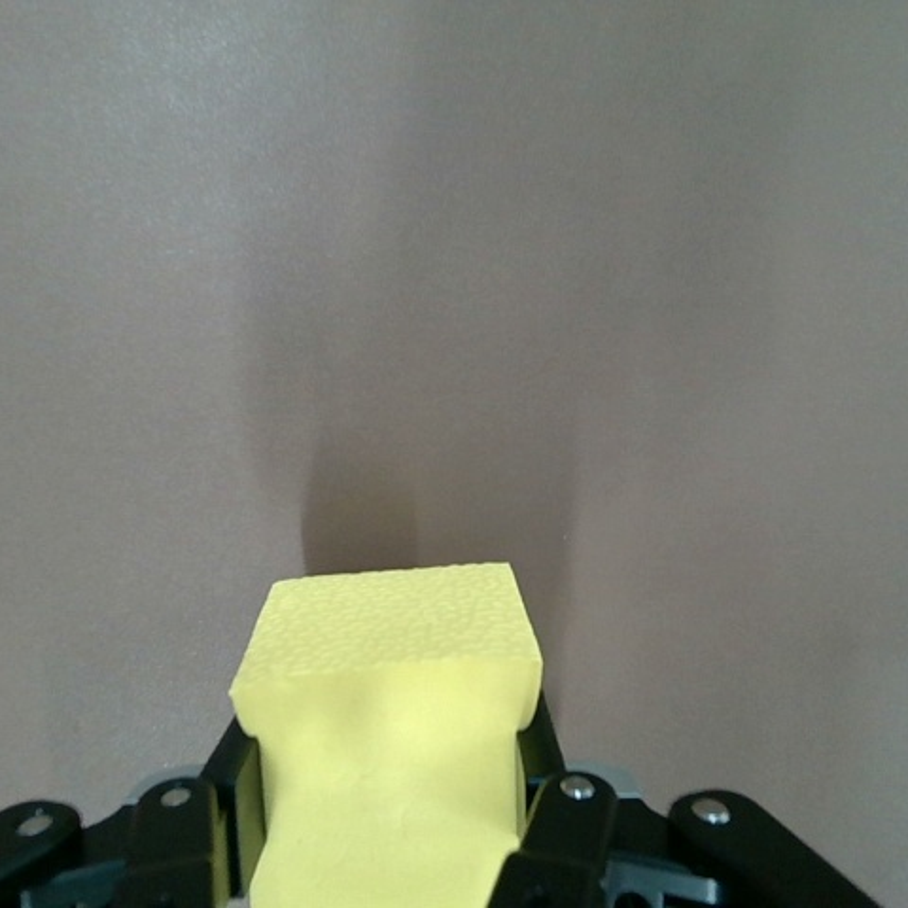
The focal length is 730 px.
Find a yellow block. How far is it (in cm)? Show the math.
Location: (386, 689)
Opposite edges: (252, 735), (515, 735)
Size in pixels = 515 - 252 = 263 px
True size ≈ 4.8 cm
Distance = focal length * true size / size in pixels = 730 * 4.8 / 263 = 13.3 cm
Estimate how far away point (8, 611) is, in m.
0.201
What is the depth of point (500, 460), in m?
0.208
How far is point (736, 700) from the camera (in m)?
0.226
